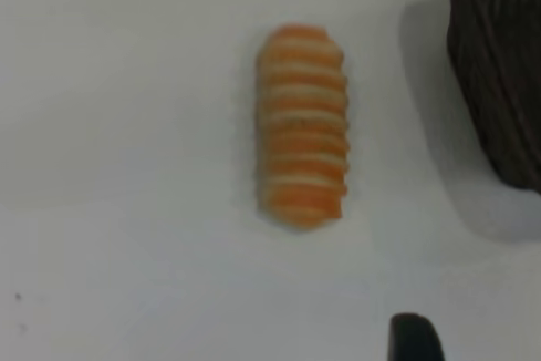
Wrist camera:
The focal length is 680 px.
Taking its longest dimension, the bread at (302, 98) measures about 15 cm.
